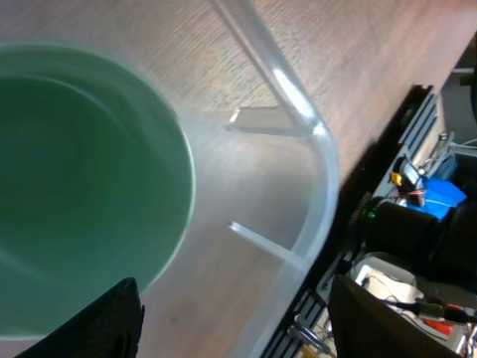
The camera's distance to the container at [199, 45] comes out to 0.205m.
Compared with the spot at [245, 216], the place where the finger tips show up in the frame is lower.
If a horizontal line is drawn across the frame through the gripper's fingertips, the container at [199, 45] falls above it.
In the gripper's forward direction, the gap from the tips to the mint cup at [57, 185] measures 0.077m.
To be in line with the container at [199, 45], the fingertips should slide 0.024m left.
